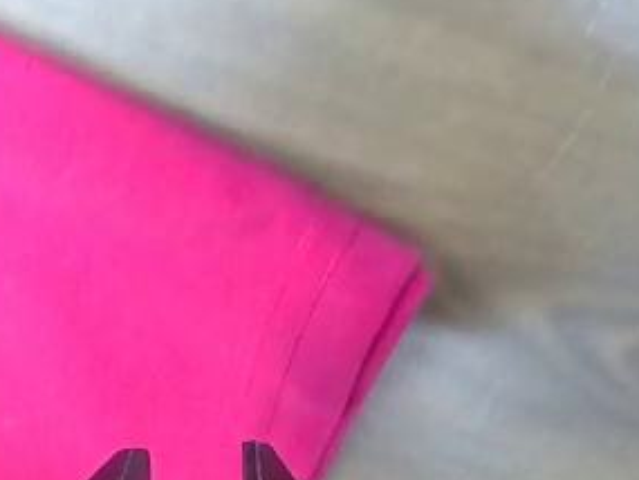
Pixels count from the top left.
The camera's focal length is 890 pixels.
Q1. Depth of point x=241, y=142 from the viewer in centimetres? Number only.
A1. 17.7

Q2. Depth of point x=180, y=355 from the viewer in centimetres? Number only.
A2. 19.3

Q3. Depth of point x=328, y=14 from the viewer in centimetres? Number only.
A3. 16.7

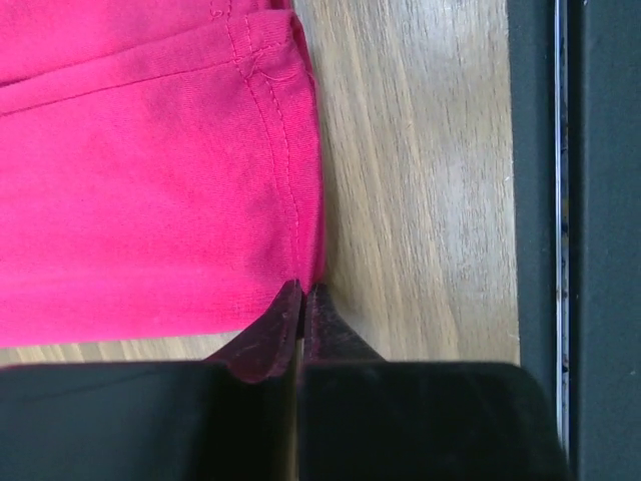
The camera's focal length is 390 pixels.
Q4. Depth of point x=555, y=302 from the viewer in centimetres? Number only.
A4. 15.1

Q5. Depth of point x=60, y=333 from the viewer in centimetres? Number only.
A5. 16.5

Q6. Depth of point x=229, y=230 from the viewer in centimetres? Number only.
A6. 14.4

